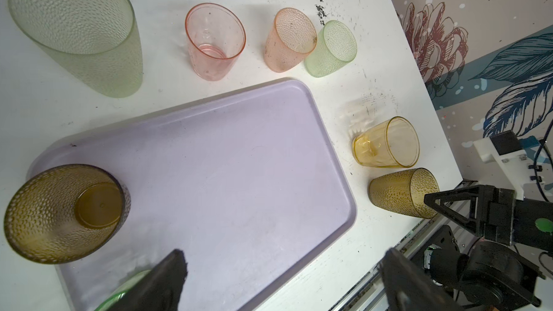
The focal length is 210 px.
The lavender tray at column 232, row 164 sits on which side of the fingers, left or right?
Answer:
left
Moving forward 40 centimeters along where it's aimed, does the hand stay short of the lavender tray at column 232, row 164?
Answer:
nope
